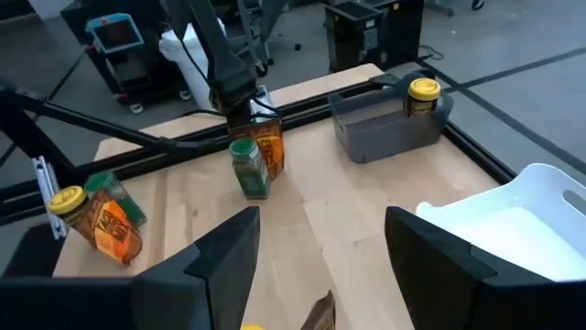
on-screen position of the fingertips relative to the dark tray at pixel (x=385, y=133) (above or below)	Below.
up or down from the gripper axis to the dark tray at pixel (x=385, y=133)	Down.
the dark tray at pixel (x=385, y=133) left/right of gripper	Right.
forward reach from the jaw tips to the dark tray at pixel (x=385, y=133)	39 centimetres.
